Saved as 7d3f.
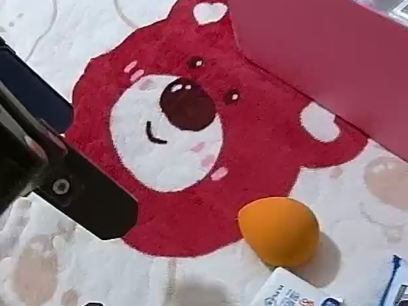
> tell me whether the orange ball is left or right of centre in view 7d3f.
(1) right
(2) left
1
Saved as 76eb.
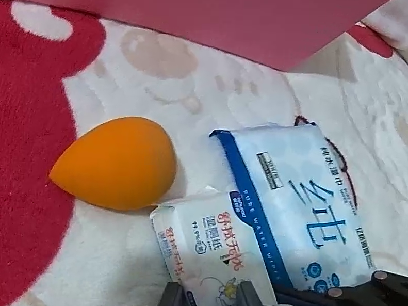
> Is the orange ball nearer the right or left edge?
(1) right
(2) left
2
